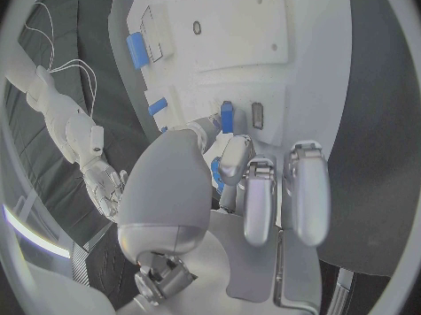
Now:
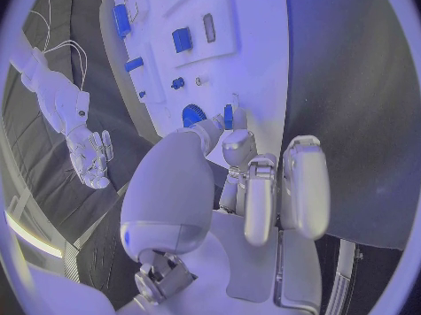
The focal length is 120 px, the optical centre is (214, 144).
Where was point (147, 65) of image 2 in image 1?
[172, 106]
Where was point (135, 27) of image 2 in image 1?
[156, 64]
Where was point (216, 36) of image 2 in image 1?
[265, 126]
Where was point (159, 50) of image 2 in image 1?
[189, 100]
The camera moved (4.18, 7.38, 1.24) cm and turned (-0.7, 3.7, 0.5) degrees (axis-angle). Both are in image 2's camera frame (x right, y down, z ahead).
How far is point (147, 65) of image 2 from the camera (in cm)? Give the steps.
Same point in image 1: (172, 106)
Lens distortion: too large to triangulate
Estimated depth ≈ 20.4 cm
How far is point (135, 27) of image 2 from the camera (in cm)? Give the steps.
Same point in image 1: (156, 64)
Lens distortion: too large to triangulate
Estimated depth ≈ 18.5 cm
